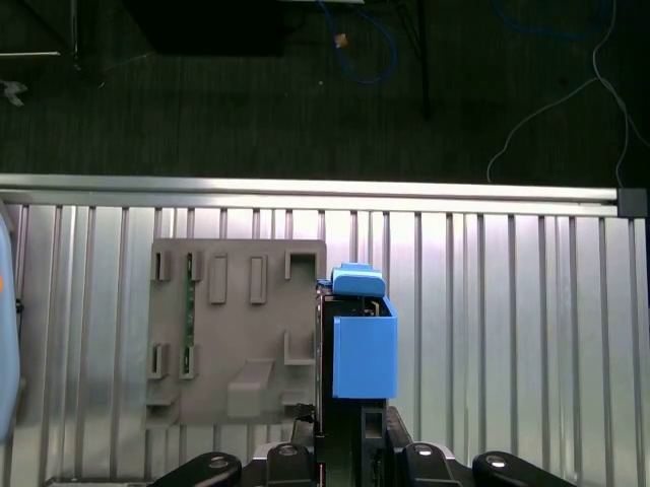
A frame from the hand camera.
> How far is the grey holder near <235, 326> from where the picture was taken?
Approx. 0.469 metres.
> How far away does the spot at <476, 80> sit from the point where this was shot?
Approx. 1.351 metres.
> Say which is nearer to the lens: the spot at <171, 438> or the spot at <164, 131>.
The spot at <171, 438>.
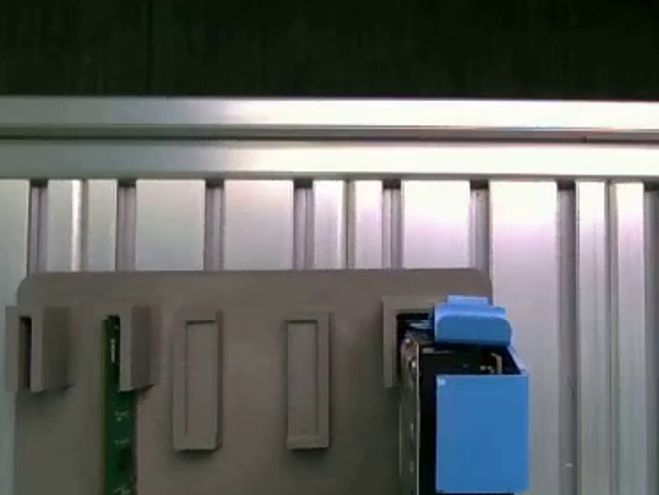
> How far is the spot at <334, 342> from where the picture was taken?
Approx. 0.303 metres.
> How far away does the disk near <476, 432> sit from the point where this was shot?
Approx. 0.149 metres.
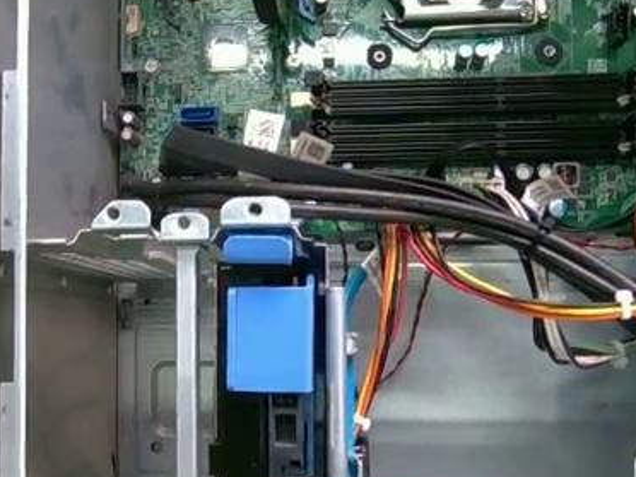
> How far is the disk near <272, 335> from where the picture was taken?
Approx. 0.165 metres.
> How far away does the spot at <453, 397> sit from the point where this was shot?
Approx. 0.318 metres.
